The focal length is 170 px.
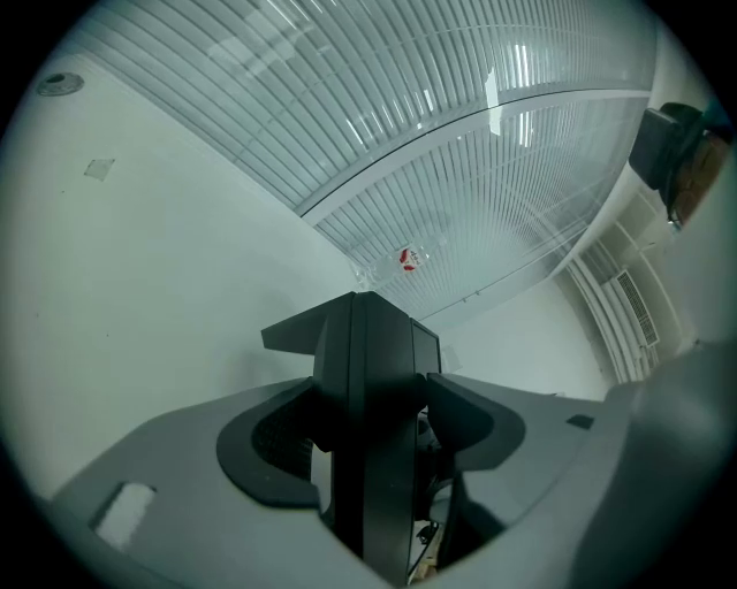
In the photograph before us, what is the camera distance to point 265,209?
0.737ft

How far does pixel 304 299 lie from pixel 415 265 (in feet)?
0.84

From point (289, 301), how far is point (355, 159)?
28.2 cm

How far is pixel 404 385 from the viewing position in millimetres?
103

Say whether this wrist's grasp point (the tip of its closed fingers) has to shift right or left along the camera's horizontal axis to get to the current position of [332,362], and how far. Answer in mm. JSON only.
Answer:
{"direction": "left", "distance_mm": 30}

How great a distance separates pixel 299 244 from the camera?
27.1 centimetres

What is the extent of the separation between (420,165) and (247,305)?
0.40 m

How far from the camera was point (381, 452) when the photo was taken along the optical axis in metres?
0.08

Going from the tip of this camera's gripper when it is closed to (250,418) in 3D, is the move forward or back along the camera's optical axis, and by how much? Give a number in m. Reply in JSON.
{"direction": "back", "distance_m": 0.060}

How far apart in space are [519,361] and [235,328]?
258.0 cm

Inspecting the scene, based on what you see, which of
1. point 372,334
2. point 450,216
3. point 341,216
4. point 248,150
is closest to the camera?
point 372,334

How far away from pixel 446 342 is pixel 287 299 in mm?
2196

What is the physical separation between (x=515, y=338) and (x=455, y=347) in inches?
30.52

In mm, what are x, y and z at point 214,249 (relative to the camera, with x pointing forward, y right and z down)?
(132, -150, -43)

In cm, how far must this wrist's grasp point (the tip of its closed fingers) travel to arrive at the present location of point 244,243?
19.7

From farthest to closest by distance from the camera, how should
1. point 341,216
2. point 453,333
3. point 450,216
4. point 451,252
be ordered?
1. point 453,333
2. point 451,252
3. point 450,216
4. point 341,216

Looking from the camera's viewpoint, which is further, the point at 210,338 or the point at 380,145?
the point at 380,145

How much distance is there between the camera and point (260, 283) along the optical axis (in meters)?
0.17

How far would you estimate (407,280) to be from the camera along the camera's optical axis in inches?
28.11

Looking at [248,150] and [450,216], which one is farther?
[450,216]

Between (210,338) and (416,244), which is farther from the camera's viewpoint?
(416,244)

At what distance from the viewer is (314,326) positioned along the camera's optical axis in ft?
0.36

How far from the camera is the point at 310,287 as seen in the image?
0.25 m

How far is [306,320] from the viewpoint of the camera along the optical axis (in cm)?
11.3

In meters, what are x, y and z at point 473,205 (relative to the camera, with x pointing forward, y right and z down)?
(0.448, 0.313, -0.268)

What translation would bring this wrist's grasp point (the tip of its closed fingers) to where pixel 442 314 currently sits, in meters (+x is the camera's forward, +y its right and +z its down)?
(1.183, 0.557, 0.113)

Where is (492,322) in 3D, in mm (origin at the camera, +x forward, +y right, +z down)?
(1883, 1511, 364)
